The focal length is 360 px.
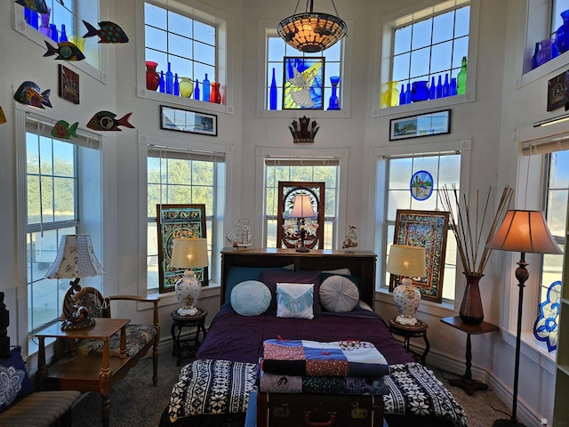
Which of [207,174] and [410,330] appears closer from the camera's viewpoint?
[410,330]

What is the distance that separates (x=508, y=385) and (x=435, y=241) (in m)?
1.47

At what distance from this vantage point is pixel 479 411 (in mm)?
2959

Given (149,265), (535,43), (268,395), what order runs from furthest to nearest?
(149,265) → (535,43) → (268,395)

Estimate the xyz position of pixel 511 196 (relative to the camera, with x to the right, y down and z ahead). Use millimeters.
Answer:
(1979, -151, 3098)

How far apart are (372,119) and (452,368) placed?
287 centimetres

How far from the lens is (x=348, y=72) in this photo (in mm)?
4332

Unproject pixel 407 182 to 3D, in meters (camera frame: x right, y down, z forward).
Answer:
(1.44, -0.36, 4.15)

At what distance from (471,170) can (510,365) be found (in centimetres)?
180

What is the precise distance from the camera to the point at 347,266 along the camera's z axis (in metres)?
4.08

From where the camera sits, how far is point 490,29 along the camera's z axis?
338cm

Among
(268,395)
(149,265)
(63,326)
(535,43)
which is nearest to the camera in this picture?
(268,395)

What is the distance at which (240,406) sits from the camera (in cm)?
203

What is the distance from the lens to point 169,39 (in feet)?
13.1

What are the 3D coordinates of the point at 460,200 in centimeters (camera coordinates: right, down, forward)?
(180, -13, 362)

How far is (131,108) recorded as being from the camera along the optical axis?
3.65 m

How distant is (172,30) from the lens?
13.1 ft

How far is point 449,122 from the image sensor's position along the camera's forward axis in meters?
3.66

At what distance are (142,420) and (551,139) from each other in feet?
12.4

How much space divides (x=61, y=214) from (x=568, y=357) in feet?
12.5

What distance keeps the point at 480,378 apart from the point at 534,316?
34.8 inches

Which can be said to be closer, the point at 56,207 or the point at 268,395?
the point at 268,395
